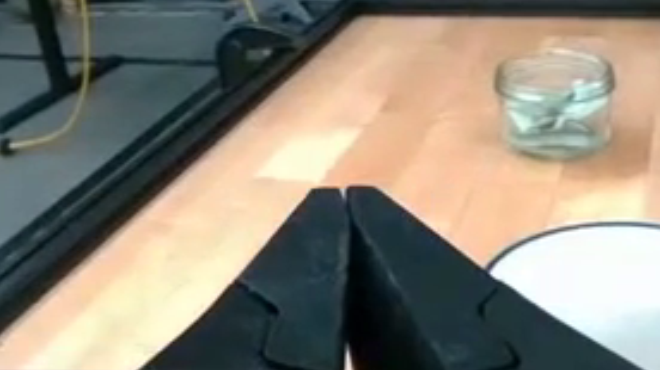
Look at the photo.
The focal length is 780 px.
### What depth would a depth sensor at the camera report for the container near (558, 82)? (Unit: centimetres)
48.1cm

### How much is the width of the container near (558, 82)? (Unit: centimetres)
6.6cm

